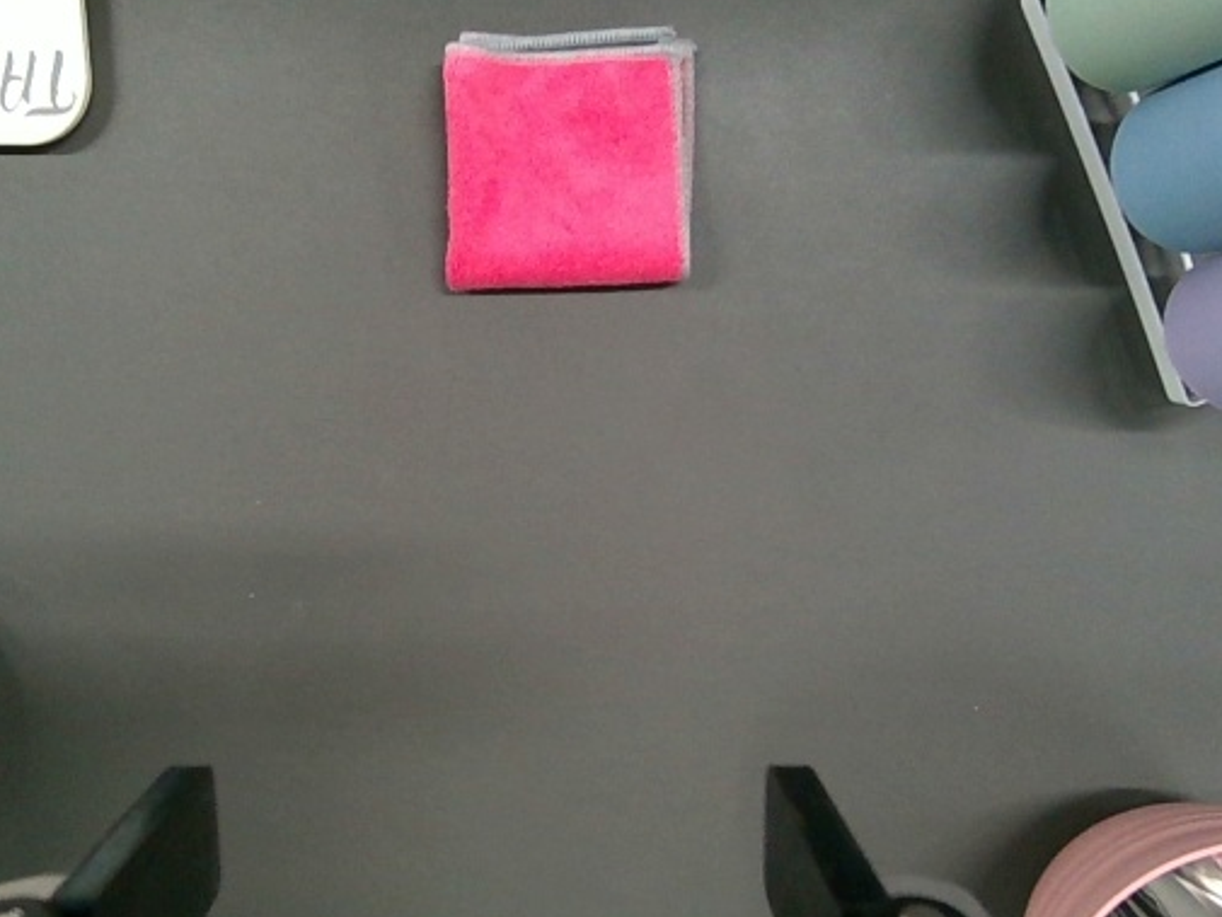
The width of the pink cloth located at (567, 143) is 11.8 cm.
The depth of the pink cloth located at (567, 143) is 45.7 cm.
